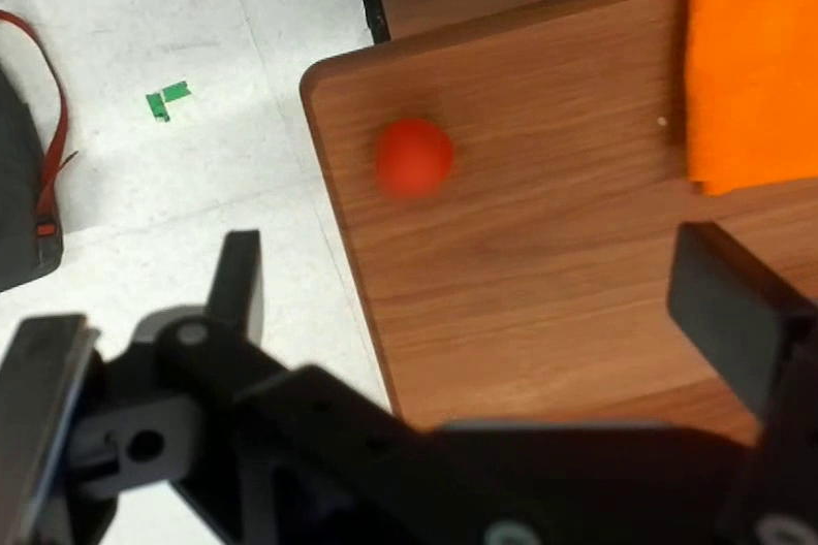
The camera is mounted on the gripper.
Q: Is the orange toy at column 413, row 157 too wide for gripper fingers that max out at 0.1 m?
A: No.
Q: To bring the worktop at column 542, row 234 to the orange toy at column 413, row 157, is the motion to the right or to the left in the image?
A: left
